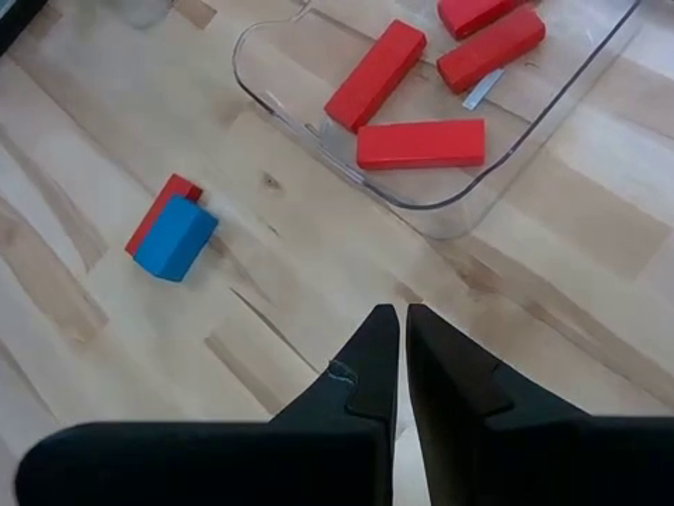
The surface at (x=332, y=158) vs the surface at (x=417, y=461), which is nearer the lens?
The surface at (x=417, y=461).
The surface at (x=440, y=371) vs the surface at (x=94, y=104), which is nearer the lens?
The surface at (x=440, y=371).
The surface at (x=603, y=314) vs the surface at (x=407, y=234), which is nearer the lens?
The surface at (x=603, y=314).
